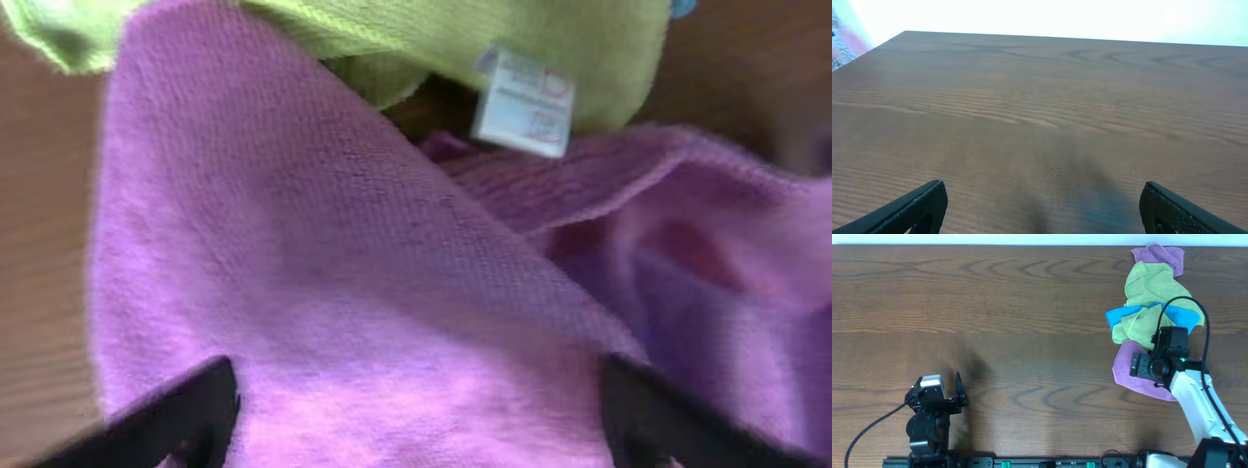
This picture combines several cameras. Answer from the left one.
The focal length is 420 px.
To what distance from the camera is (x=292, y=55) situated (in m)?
0.107

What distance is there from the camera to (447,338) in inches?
4.32

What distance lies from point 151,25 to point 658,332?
6.77 inches

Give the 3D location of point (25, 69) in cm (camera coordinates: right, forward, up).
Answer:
(-12.0, 13.0, 5.1)

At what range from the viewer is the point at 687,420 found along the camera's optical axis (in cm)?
6.6

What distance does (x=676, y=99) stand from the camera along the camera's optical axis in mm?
141

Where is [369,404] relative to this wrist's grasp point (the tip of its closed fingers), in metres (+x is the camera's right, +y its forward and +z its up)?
(-0.012, 0.027, -0.015)

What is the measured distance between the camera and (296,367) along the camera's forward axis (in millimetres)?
113

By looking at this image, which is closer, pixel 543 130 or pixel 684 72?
pixel 543 130

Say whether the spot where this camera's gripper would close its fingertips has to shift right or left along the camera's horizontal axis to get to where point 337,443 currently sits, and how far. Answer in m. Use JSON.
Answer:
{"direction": "left", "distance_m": 0.023}

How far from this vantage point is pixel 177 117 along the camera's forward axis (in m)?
0.103

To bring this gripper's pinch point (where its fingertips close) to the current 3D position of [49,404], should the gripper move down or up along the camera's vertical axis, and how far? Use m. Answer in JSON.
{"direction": "down", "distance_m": 0.024}

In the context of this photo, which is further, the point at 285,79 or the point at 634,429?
the point at 285,79

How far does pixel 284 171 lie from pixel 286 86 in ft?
0.073

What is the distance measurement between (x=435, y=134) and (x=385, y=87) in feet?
0.070

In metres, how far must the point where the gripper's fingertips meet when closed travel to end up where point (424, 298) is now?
0.021

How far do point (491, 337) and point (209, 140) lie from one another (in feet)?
0.277

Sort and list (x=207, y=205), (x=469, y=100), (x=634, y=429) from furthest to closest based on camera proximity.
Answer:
1. (x=469, y=100)
2. (x=207, y=205)
3. (x=634, y=429)

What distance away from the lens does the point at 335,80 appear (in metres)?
0.110

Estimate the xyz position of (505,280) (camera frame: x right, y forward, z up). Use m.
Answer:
(0.022, 0.100, -0.012)

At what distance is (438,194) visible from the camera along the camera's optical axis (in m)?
0.101

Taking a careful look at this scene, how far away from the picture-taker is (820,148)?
0.147m

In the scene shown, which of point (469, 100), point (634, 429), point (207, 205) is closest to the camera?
point (634, 429)

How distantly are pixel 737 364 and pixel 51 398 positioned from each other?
222 mm

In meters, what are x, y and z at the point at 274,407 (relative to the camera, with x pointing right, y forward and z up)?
(-0.039, 0.118, -0.049)
